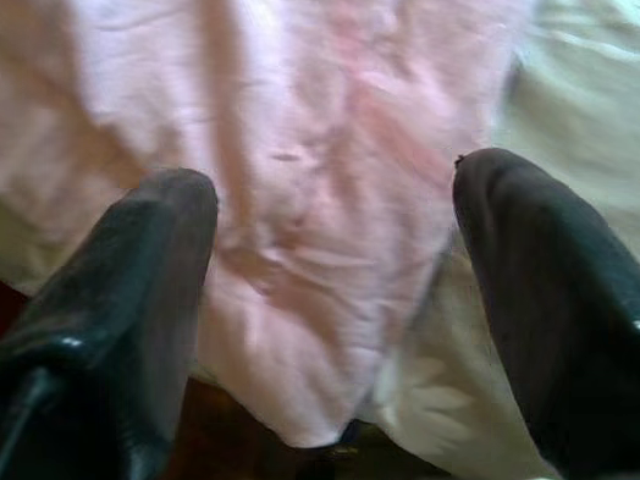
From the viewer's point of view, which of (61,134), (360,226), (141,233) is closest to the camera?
(141,233)

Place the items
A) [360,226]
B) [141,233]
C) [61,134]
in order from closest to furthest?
1. [141,233]
2. [360,226]
3. [61,134]

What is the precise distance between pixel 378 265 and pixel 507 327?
80mm

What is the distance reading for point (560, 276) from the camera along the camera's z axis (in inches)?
2.43

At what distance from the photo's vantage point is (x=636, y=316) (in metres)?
0.06

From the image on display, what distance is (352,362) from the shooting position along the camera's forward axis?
0.16m

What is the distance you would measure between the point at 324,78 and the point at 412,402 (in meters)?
0.12

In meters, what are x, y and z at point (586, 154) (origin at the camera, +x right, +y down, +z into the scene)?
(0.091, -0.029, 0.163)

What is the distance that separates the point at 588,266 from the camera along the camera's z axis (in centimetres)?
5.9

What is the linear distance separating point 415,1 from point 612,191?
93 millimetres

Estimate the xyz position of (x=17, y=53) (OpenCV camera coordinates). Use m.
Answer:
(-0.112, -0.069, 0.182)

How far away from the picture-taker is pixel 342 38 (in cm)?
16.7

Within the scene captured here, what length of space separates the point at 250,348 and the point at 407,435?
0.07 m

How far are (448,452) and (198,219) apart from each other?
0.469ft

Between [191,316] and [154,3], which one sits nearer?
[191,316]

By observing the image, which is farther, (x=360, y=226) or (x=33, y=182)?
(x=33, y=182)

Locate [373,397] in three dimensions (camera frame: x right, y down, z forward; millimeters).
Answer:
(17, 52, 160)

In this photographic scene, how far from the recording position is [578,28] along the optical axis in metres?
0.17

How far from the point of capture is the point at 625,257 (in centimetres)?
6.1

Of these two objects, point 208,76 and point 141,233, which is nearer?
point 141,233

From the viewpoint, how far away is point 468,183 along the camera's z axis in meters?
0.09

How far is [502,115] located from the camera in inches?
6.23

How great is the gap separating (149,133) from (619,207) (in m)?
0.16
